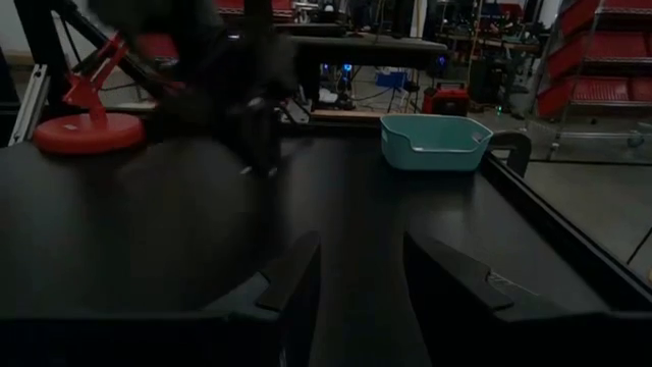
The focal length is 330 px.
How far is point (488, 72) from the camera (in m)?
3.900
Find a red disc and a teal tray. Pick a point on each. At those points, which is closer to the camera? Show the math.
Red disc: at (68, 136), depth ~ 47.6 cm
Teal tray: at (435, 136), depth ~ 55.7 cm
Depths: 47.6 < 55.7
Closer to the camera: red disc
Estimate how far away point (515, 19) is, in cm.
430.4
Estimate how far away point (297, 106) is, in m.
0.682
